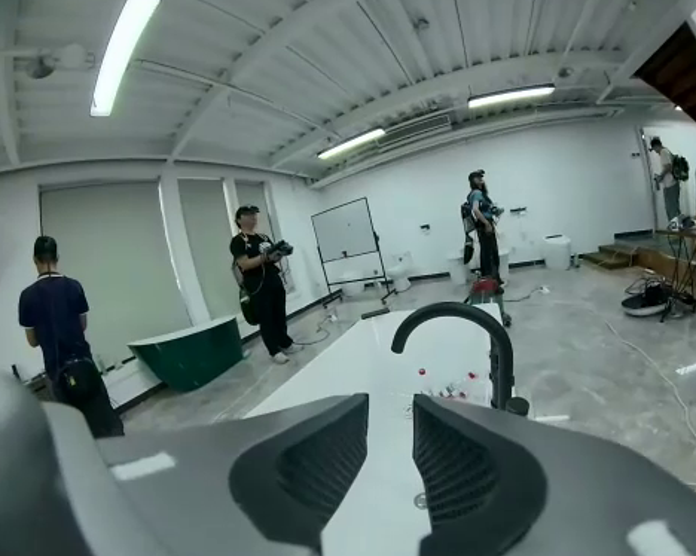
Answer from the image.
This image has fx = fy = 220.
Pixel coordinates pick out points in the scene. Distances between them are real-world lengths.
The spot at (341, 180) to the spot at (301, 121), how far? The distance is about 2.08 meters.
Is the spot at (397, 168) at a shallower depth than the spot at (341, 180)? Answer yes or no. Yes.
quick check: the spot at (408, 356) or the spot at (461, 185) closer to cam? The spot at (408, 356) is in front.
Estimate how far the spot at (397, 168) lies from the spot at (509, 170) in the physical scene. 2.15 meters or so.
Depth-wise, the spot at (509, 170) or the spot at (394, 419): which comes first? The spot at (394, 419).
